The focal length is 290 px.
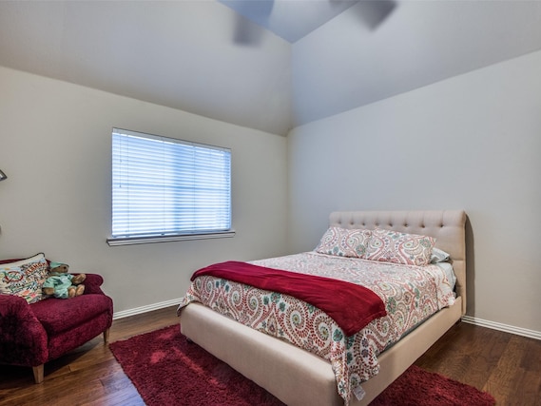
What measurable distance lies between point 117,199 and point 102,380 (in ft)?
5.94

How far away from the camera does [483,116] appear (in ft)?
9.30

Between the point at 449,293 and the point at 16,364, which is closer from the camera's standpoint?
the point at 16,364

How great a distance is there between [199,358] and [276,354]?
0.85 m

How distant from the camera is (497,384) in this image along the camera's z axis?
187cm

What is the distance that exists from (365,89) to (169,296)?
3.47 metres

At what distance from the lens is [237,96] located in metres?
3.83

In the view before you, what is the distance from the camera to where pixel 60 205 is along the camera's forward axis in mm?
2813

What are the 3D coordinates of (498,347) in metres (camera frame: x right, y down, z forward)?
(1.87, 1.19, 2.38)

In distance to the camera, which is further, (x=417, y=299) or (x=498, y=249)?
(x=498, y=249)

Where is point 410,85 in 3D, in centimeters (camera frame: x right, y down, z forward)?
(158, -133, 328)

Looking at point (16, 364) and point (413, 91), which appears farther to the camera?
point (413, 91)

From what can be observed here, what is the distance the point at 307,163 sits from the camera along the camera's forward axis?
4.53m

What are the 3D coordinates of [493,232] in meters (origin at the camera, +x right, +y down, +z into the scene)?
(2.15, 0.28, 2.79)

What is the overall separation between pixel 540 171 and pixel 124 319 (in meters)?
4.23

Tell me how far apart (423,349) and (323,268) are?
0.93 metres

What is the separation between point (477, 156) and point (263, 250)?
298 cm

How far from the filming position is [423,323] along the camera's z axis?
2175 millimetres

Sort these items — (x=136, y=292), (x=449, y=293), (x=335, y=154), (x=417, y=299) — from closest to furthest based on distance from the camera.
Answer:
(x=417, y=299) < (x=449, y=293) < (x=136, y=292) < (x=335, y=154)

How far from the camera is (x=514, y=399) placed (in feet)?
5.64

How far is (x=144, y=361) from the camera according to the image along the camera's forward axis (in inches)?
86.4

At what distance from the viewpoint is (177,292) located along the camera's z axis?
360cm

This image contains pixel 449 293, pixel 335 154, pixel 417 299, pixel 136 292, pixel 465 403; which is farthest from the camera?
pixel 335 154
